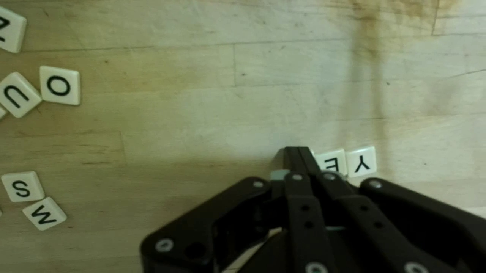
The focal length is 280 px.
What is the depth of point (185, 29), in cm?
14.6
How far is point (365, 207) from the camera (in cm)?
9.8
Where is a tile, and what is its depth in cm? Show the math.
Pixel: (22, 185)
Opposite edges: (5, 188), (40, 185)
Size in the image = sqrt((40 - 5)^2 + (188 - 185)^2) = 35 px
Actual size: about 2.1 cm
Depth = focal length * actual size / size in the image = 280 * 2.1 / 35 = 16.8 cm
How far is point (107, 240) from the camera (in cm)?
19.2
